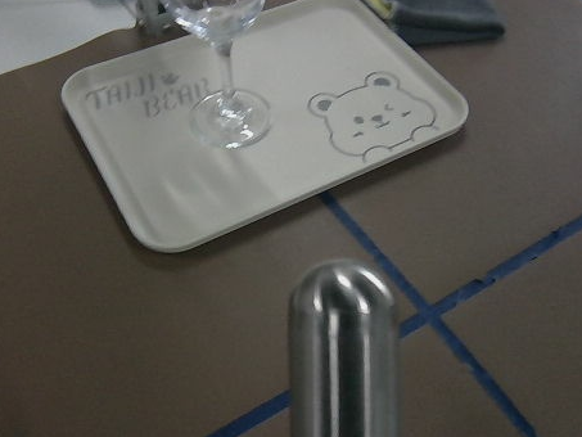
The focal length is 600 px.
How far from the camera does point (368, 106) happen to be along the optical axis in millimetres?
537

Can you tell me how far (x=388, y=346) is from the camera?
108 mm

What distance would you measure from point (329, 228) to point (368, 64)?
0.20 m

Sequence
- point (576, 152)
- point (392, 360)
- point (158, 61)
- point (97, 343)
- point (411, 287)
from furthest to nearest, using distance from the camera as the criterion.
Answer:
point (158, 61) → point (576, 152) → point (411, 287) → point (97, 343) → point (392, 360)

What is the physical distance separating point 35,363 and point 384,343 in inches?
13.66

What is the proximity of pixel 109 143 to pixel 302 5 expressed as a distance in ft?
0.82

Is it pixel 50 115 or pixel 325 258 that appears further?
pixel 50 115

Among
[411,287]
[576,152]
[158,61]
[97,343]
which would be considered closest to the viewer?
[97,343]

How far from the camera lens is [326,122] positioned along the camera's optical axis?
0.52 metres

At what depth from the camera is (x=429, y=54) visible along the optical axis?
583 mm

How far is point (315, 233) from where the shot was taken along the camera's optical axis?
1.491ft

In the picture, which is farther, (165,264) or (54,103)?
(54,103)

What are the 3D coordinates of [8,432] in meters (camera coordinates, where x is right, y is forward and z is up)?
(-0.173, 0.365, -0.131)

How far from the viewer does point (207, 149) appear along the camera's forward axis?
0.50m

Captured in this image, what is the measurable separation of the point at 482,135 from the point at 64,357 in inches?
14.82

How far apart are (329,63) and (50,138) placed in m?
0.26

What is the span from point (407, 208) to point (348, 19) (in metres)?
0.24

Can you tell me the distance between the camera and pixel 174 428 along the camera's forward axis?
0.37 metres

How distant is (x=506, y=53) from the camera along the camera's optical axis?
0.58 meters

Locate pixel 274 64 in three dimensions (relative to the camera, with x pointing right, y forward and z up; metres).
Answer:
(-0.016, 0.570, 0.145)

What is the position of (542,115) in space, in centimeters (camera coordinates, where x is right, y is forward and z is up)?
(22.6, 53.4, 9.3)

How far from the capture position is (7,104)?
536mm

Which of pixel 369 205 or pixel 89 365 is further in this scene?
pixel 369 205
